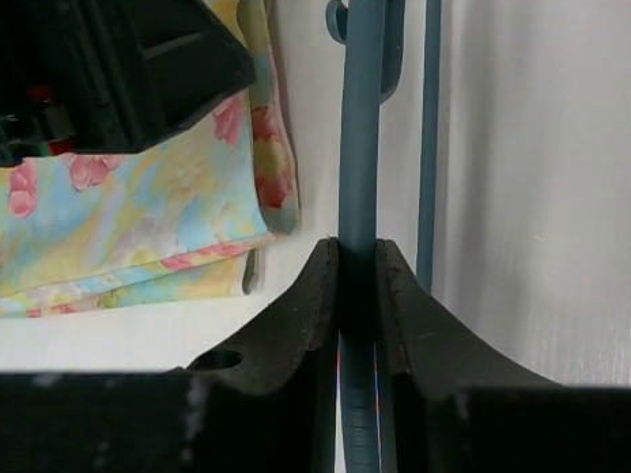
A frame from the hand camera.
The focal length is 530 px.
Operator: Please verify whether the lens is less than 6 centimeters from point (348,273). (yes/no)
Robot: no
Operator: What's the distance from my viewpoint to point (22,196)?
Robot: 29.5 centimeters
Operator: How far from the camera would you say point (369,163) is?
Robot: 14.8 centimeters
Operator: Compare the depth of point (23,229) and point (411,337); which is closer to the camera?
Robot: point (411,337)
